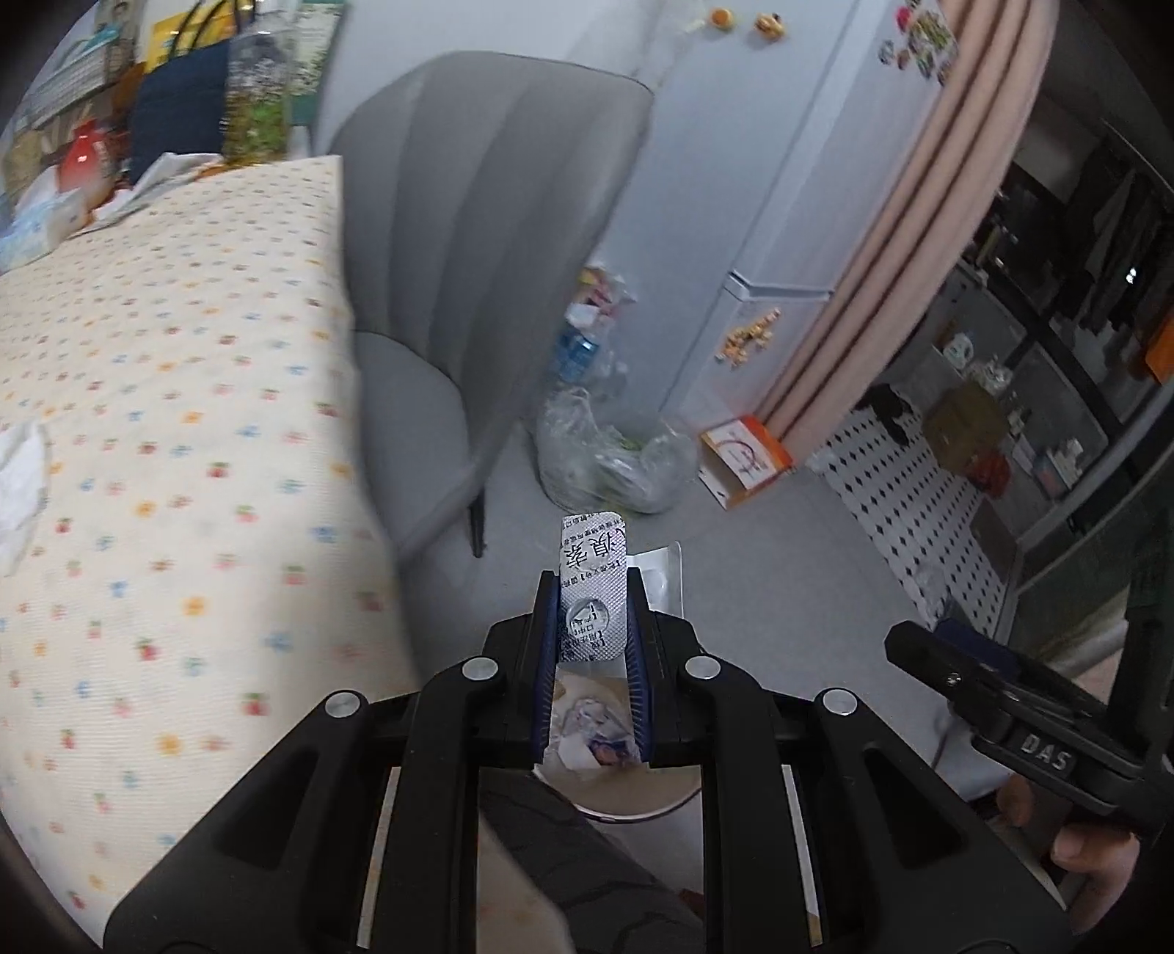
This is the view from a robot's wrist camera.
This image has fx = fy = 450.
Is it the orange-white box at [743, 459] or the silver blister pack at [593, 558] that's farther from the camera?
the orange-white box
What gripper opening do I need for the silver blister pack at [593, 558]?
around 1.7cm
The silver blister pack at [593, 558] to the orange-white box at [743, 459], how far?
around 117.4cm
